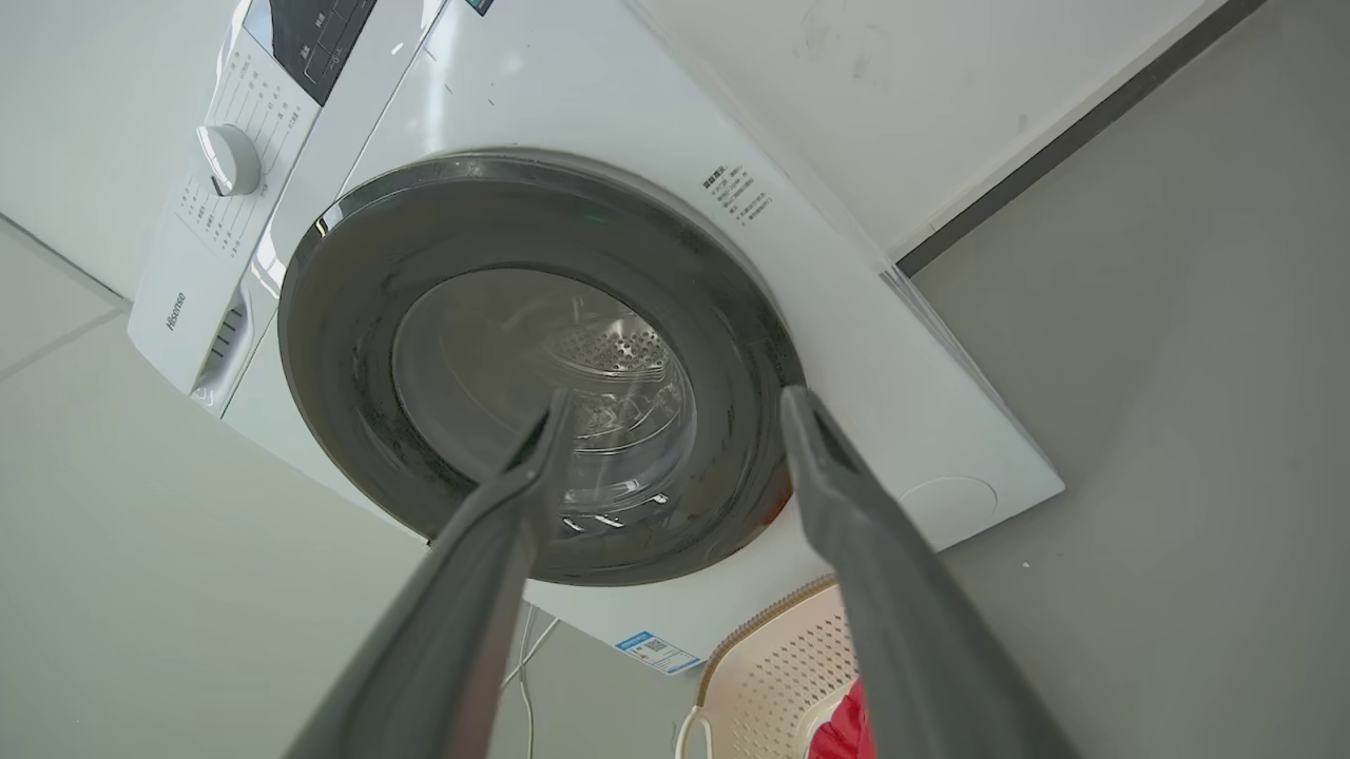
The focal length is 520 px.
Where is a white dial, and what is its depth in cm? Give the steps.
Pixel: (229, 159)
Opposite edges: (225, 124), (232, 195)
Span in the image = √((232 − 225)² + (195 − 124)²) = 71 px
Real span ≈ 5.3 cm
Distance from the camera = focal length × real span / span in the image = 520 × 5.3 / 71 = 38.8 cm
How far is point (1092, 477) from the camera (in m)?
0.550
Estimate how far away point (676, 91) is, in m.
0.354
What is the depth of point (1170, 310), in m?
0.589
